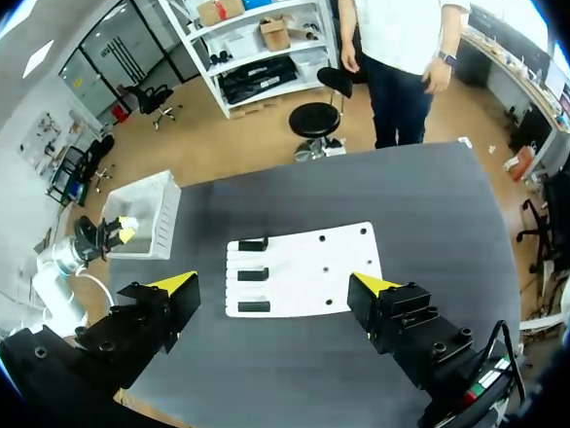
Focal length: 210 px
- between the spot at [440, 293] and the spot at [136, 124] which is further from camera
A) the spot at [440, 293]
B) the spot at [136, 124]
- B
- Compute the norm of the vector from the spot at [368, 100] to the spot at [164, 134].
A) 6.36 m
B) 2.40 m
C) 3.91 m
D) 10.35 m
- B
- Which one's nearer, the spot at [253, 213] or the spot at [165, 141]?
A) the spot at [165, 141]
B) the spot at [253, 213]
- B
